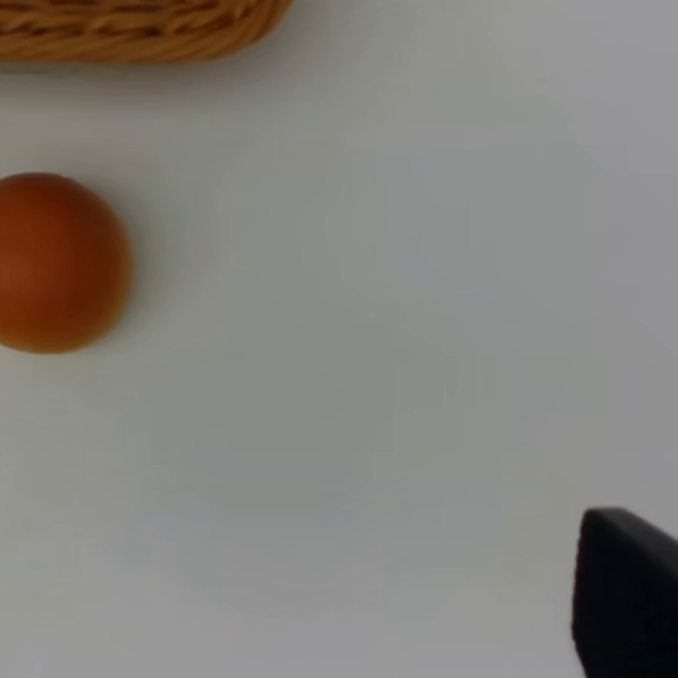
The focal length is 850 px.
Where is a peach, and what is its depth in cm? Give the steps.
Pixel: (38, 262)
Endpoints: (39, 173), (39, 352)
Span in the image = 352 - 173 = 179 px
True span ≈ 6.6 cm
Distance = focal length × true span / span in the image = 850 × 6.6 / 179 = 31.3 cm
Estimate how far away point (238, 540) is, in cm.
33.0
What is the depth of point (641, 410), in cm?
33.7
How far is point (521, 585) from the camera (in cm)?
32.7
